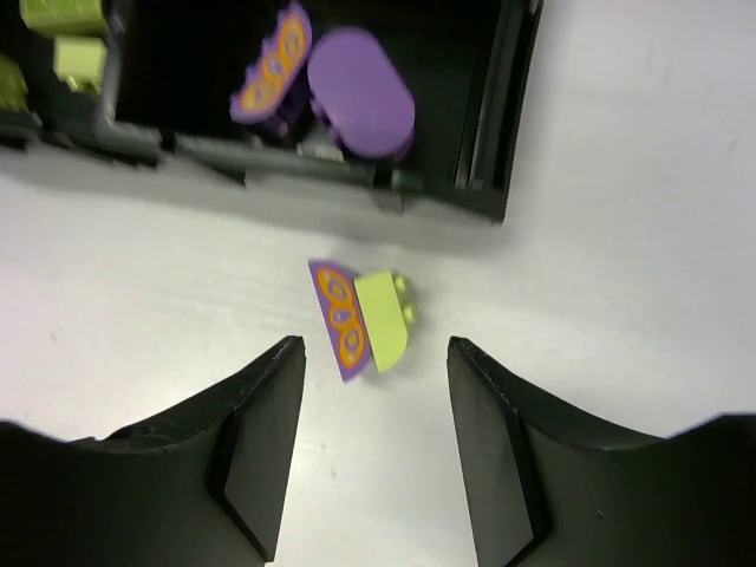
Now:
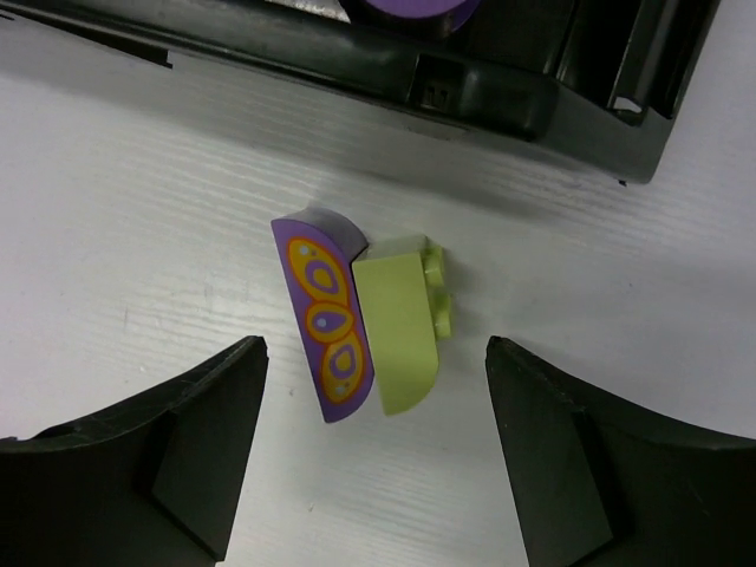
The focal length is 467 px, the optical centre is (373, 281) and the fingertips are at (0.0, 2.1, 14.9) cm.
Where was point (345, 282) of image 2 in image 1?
[351, 293]
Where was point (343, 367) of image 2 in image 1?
[352, 344]
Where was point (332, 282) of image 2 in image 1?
[343, 293]
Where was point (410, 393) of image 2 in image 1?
[392, 357]
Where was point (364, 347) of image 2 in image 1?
[364, 331]
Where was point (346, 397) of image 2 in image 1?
[355, 363]
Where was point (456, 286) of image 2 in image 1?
[413, 297]
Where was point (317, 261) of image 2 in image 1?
[334, 281]
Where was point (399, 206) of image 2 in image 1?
[378, 256]
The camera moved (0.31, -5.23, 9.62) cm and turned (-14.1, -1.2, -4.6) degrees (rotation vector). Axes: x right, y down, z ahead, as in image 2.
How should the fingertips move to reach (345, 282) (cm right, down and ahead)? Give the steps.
Match in image 1: (351, 293)
Lens distortion: small
With the camera's turn undone = (351, 293) rotated by (14.1, 1.2, 4.6) degrees = (364, 175)
Shift in y = 175 - 282 = -107 px
Pixels from centre = 175 - 281 = -106 px
Depth = (focal length * move down - pixels from centre * move ahead) / shift = (467 * (-5.23) - (-106) * 9.62) / (-107) = (-2442.41 - (-1019.72)) / (-107) = -1422.69 / (-107) = 13.3 cm
Right of the camera = (x - centre x) * depth / focal length = (345 - 373) * 13.3 / 467 = -0.8 cm
Down from the camera = (y - centre y) * depth / focal length = (282 - 281) * 13.3 / 467 = 0.0 cm
From the fingertips = (right, down, depth) - fingertips = (-0.8, 0.0, 13.3) - (0.0, 2.1, 14.9) = (-0.8, -2.1, -1.6) cm
Between the fingers? no
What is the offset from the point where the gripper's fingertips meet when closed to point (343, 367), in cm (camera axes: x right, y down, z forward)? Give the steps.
Match in image 1: (352, 344)
Lens distortion: small
With the camera's turn undone = (352, 344) rotated by (14.1, 1.2, 4.6) degrees = (362, 227)
Shift in y = 227 - 367 = -140 px
Pixels from centre = 227 - 281 = -54 px
Depth = (focal length * move down - pixels from centre * move ahead) / shift = (467 * (-5.23) - (-54) * 9.62) / (-140) = (-2442.41 - (-519.48)) / (-140) = -1922.93 / (-140) = 13.7 cm
Right of the camera = (x - centre x) * depth / focal length = (343 - 373) * 13.7 / 467 = -0.9 cm
Down from the camera = (y - centre y) * depth / focal length = (367 - 281) * 13.7 / 467 = 2.5 cm
From the fingertips = (right, down, depth) - fingertips = (-0.9, 2.5, 13.7) - (0.0, 2.1, 14.9) = (-0.9, 0.4, -1.2) cm
Between the fingers? yes
